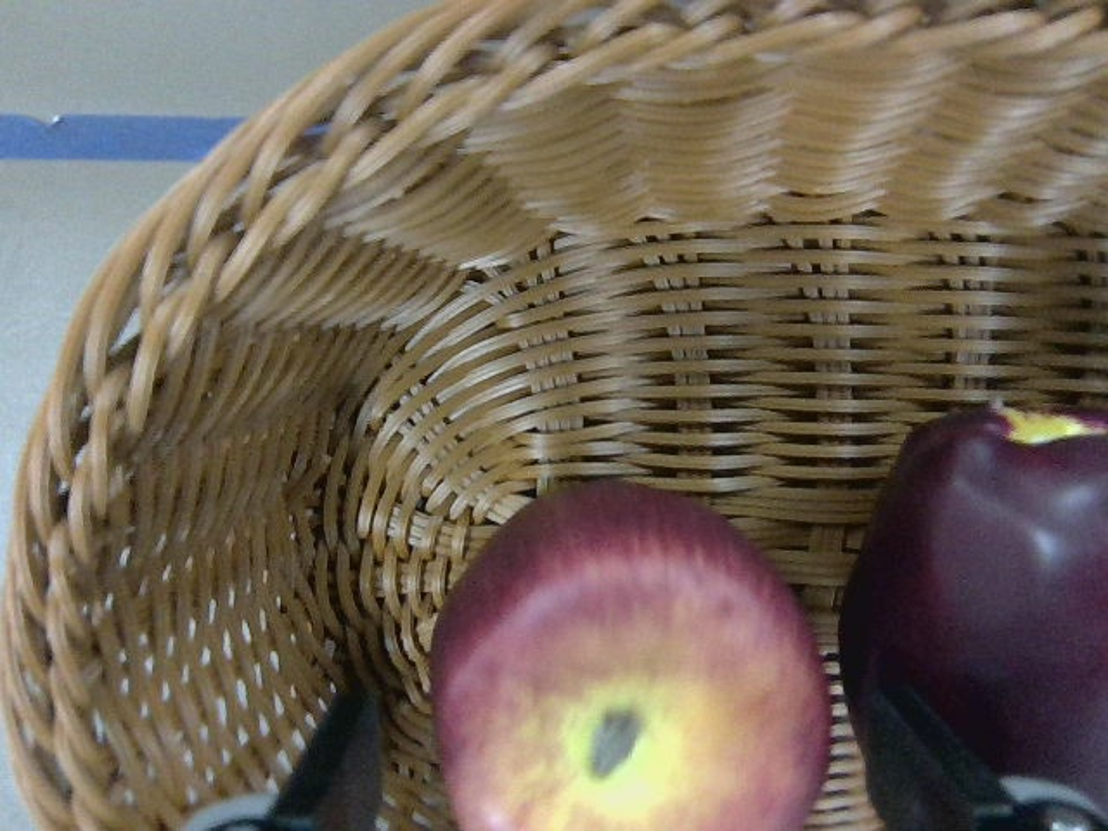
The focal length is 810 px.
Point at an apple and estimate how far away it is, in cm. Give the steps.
Position in the image: (629, 679)
Edges: (431, 655), (819, 655)
Apparent size = 819 - 431 = 388 px
True size: about 6.6 cm
Distance from the camera = focal length * true size / apparent size = 810 * 6.6 / 388 = 13.8 cm
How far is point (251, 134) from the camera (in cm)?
11.6
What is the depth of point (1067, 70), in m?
0.122
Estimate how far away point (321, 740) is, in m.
0.126
